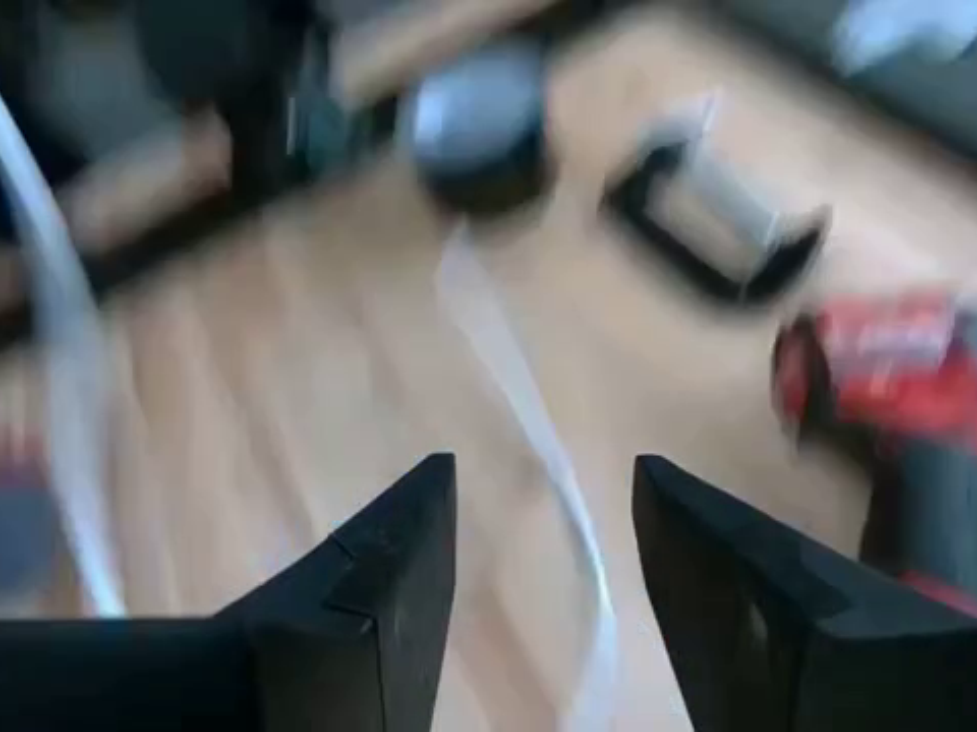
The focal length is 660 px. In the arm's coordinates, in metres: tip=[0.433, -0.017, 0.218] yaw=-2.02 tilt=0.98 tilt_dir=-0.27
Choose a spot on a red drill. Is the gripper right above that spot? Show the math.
Red drill: at (925, 383)
Going straight down, the gripper lands at: (637, 688)
Gap right in the image ≈ 0.142 m
Gap up in the image ≈ 0.111 m
Image right, in the arm's axes = (cos(yaw), sin(yaw)) = (cos(-2.02), sin(-2.02)) = (-0.434, -0.901)
Image up, in the arm's axes = (-sin(yaw), cos(yaw)) = (0.901, -0.434)
Move = gap right × image right + gap up × image up = 0.142 × (-0.434, -0.901) + 0.111 × (0.901, -0.434) = (0.038, -0.176) m
New position = tip + move = (0.433, -0.017) + (0.038, -0.176) = (0.471, -0.193) m
Distance to move = √(0.038² + (-0.176)²) = 0.180 m
Lined up (within 0.02 m)? 0.180 ≥ 0.02, so no
